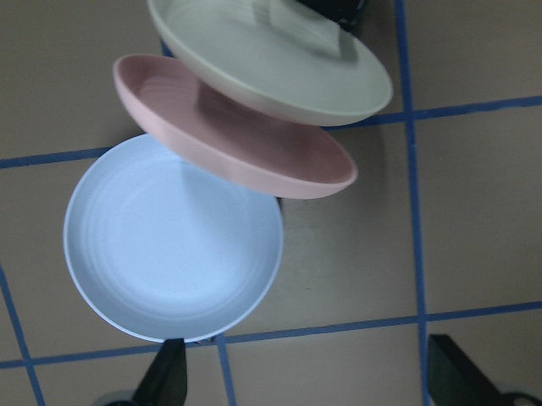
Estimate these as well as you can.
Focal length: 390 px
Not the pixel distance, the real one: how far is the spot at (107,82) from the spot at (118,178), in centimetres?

Just about 10.2 centimetres.

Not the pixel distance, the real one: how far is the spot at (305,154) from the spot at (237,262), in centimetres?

Just about 14.7 centimetres.

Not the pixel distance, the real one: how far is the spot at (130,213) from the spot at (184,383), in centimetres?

Just about 29.4 centimetres.

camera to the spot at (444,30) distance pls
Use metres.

That's 0.401 metres.

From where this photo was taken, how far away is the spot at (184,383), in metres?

Somewhere near 0.143 metres.

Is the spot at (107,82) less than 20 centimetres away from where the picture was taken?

nope

